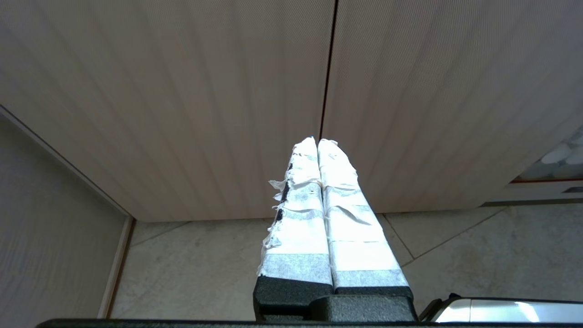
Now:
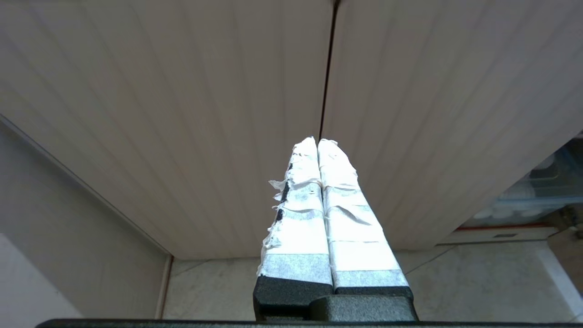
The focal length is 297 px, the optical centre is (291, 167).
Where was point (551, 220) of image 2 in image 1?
out of view
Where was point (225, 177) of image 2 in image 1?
[165, 15]
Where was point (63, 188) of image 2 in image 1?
out of view
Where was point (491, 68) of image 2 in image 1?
out of view
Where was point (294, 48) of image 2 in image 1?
out of view
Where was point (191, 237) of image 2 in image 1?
[144, 177]
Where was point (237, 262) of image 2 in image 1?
[220, 227]
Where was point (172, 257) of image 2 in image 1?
[133, 220]
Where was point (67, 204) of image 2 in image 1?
out of view
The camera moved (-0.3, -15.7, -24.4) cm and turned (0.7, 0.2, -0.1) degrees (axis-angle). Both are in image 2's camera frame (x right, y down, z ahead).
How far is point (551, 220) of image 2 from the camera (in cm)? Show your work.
In image 1: out of view, so can't triangulate
Depth by eye ~ 94.1 cm
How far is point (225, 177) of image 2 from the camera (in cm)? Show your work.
In image 1: (165, 15)
Lens distortion: small
Without the rotation = (165, 15) rotated by (-0.7, -0.2, 0.1) degrees = (165, 19)
Shift in y = 19 - 177 = -158 px
Pixels from centre = 19 - 167 = -148 px
Depth = (focal length * move down - pixels from centre * move ahead) / shift = (297 * (-15.7) - (-148) * (-24.4)) / (-158) = (-4662.9 - 3611.2) / (-158) = -8274.1 / (-158) = 52.4 cm
